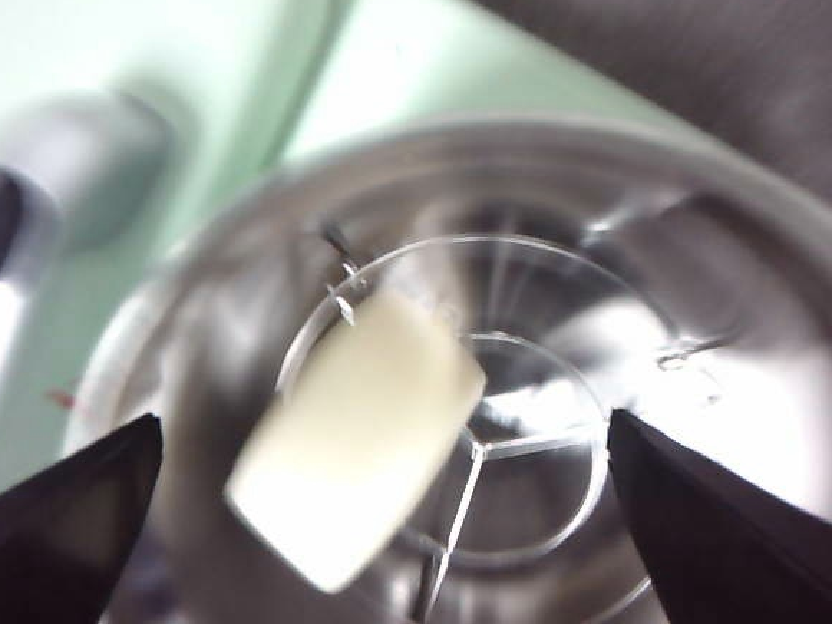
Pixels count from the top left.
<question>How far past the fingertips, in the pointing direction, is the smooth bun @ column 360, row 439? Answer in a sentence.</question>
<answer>The forward distance from the fingertips along the approach axis to the smooth bun @ column 360, row 439 is 0.8cm.</answer>
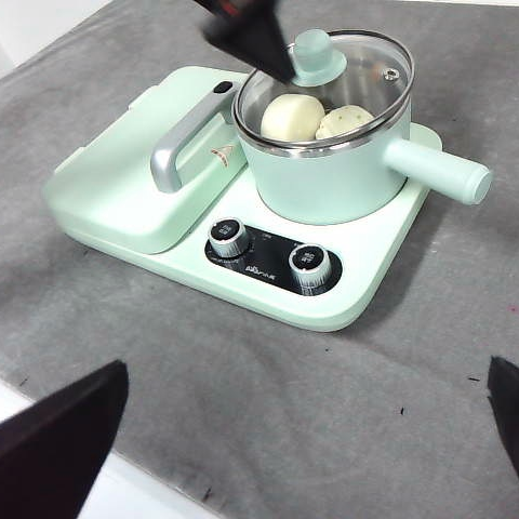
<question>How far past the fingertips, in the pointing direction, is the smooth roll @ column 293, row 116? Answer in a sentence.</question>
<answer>The forward distance from the fingertips along the approach axis to the smooth roll @ column 293, row 116 is 34.5cm.</answer>
